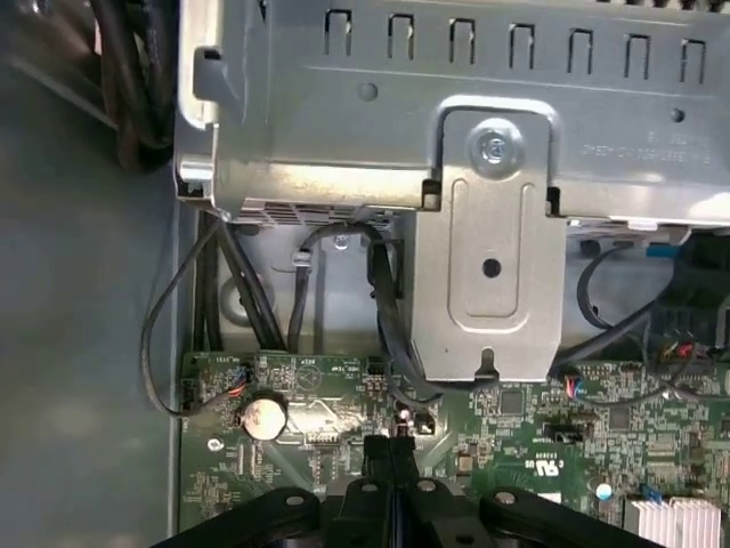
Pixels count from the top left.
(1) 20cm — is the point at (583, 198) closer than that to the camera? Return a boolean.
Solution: true
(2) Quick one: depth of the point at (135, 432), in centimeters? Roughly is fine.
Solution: 17cm
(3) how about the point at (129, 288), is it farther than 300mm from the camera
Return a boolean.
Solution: false
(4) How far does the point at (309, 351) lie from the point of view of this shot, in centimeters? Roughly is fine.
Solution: 23cm
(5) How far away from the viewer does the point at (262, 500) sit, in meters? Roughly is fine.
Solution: 0.10m
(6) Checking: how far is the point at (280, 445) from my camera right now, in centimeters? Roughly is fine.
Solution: 22cm
